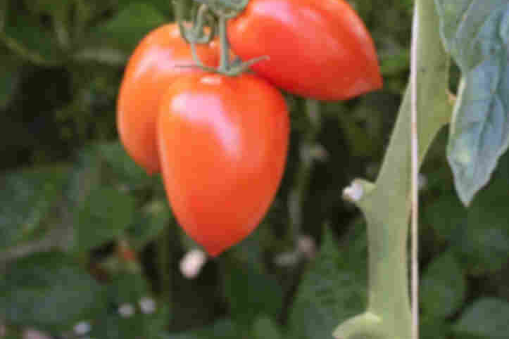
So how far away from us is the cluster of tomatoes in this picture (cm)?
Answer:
Approx. 55.2 cm.
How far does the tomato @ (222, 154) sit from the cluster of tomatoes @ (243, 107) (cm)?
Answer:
Approx. 2.2 cm.
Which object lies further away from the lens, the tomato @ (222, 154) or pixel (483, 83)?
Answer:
The tomato @ (222, 154).
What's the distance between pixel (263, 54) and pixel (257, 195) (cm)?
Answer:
Approx. 6.1 cm.
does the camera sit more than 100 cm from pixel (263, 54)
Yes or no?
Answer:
No.
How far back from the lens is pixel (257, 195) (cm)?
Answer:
Approx. 55.1 cm.
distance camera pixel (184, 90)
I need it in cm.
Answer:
Approx. 55.4 cm.
